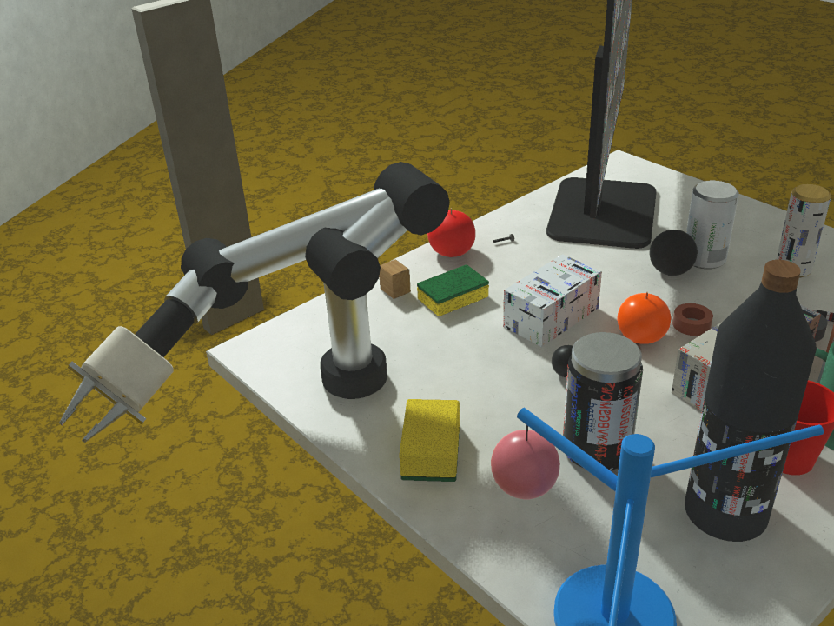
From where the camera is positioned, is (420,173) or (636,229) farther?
(636,229)

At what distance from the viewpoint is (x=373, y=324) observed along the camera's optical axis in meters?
1.266

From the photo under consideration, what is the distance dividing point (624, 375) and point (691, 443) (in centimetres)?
17.9

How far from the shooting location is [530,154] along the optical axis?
11.769 ft

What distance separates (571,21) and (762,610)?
463.0 centimetres

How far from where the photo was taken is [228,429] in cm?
229.7

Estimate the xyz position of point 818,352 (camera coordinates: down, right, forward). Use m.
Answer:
(0.046, 0.467, 1.016)

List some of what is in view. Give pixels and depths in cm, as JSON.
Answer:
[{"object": "can", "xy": [804, 226], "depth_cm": 126.5}, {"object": "monitor", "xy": [618, 197], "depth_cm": 152.8}]

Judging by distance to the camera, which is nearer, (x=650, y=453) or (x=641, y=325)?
(x=650, y=453)

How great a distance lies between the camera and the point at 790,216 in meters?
1.276

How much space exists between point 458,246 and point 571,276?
212mm

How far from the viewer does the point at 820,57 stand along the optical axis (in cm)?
435.6

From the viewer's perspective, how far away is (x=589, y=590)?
860mm

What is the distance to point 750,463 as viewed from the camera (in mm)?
854

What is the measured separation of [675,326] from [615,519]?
53.0cm

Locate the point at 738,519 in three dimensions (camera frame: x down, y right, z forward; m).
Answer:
(0.212, 0.331, 0.899)

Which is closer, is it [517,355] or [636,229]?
[517,355]

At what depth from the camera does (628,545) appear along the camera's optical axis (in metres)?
0.765
